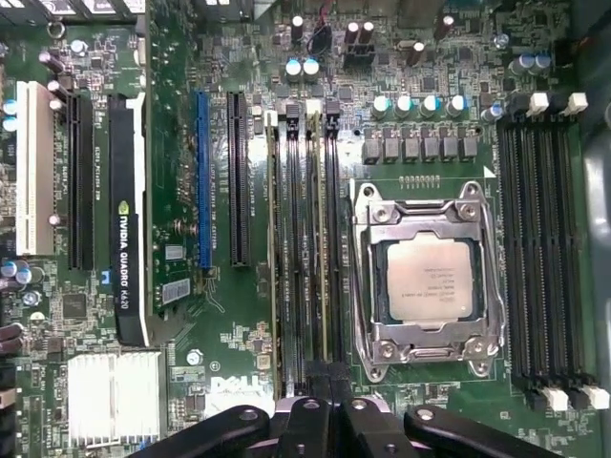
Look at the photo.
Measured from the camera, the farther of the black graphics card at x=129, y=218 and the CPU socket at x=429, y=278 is the CPU socket.
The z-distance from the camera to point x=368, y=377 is 7.6 inches.
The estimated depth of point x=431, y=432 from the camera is 4.0 inches.
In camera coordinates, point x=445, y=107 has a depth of 8.0 inches.
